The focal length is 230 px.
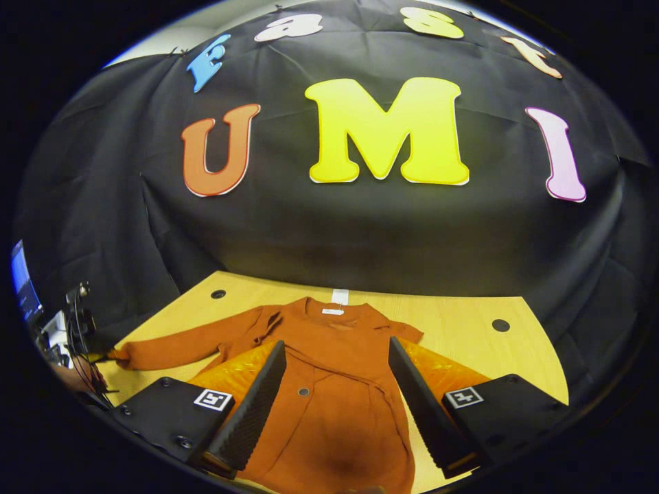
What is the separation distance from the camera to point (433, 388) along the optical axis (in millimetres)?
75

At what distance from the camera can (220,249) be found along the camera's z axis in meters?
0.70

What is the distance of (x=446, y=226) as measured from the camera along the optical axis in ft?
1.50

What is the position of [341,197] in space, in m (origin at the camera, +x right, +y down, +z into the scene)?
(0.027, -0.129, 0.498)

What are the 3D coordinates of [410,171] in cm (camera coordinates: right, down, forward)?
(17.2, -18.5, 42.6)

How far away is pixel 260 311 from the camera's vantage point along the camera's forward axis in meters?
0.56

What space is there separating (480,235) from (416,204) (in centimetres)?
18.6

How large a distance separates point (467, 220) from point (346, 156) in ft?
1.06

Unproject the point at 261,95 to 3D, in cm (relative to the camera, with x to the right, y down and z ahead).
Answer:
(-19.5, -48.0, 44.9)

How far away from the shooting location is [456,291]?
0.56 meters

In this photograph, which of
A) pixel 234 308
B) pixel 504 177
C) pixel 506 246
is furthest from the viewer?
pixel 234 308

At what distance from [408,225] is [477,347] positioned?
1.216 ft

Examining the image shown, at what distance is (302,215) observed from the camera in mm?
547

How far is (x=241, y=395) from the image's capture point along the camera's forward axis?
0.07 m

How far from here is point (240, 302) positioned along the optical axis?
607 millimetres

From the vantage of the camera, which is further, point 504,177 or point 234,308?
point 234,308

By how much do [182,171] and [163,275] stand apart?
492mm

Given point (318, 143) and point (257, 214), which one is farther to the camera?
point (257, 214)

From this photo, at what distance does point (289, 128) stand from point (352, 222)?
0.32m

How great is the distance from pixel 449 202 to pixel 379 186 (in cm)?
16.4

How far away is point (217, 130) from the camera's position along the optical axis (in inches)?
20.01

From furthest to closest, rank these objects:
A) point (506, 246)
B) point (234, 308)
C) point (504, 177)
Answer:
1. point (234, 308)
2. point (506, 246)
3. point (504, 177)

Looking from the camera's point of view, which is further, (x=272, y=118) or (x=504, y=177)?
(x=272, y=118)
